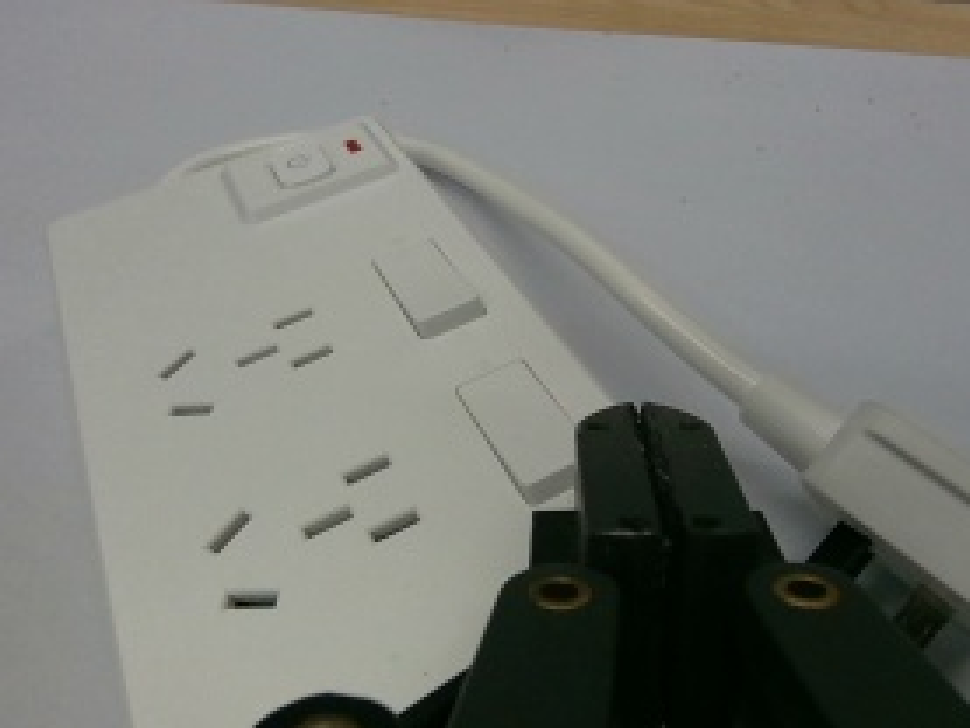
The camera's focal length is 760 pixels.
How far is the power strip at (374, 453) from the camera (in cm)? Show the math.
True size ~ 8.2 cm
Edges: (95, 506), (580, 415)
Size in the image = sqrt((580 - 95)**2 + (506 - 415)**2) = 493 px
Depth = focal length * true size / size in the image = 760 * 8.2 / 493 = 12.6 cm
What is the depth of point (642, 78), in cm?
25.4
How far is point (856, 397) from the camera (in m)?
0.160
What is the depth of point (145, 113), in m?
0.263
